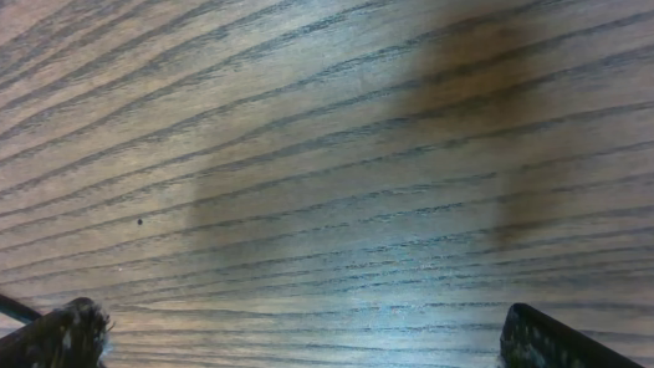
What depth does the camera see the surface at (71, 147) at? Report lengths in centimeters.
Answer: ~14 cm
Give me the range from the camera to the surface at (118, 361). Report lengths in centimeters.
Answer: ~17 cm
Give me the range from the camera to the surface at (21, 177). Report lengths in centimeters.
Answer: ~15 cm
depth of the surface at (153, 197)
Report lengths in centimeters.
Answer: ~14 cm
